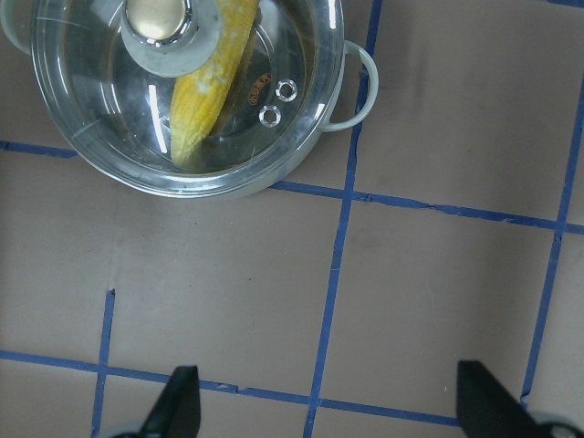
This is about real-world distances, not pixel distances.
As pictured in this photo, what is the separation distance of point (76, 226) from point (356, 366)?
351 mm

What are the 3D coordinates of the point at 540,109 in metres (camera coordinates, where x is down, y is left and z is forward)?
(-0.118, -0.266, 0.455)

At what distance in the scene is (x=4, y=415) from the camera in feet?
1.61

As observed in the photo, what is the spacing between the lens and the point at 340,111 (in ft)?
1.51

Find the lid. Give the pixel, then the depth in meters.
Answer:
(109, 109), 0.388 meters

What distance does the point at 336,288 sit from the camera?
1.555 feet

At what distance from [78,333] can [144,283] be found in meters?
0.10

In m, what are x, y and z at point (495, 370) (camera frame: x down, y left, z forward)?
(0.170, -0.227, 0.478)

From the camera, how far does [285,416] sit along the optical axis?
1.595 ft

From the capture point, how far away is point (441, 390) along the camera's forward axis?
0.48 metres

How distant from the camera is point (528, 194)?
46.2 cm

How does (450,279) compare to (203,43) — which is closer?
(203,43)

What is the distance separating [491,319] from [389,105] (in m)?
0.26

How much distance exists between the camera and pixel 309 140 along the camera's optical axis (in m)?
0.34

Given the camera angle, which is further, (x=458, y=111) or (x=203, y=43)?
(x=458, y=111)

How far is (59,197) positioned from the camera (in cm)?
47.1

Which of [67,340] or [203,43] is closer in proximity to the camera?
[203,43]

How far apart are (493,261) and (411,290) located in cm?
9.6
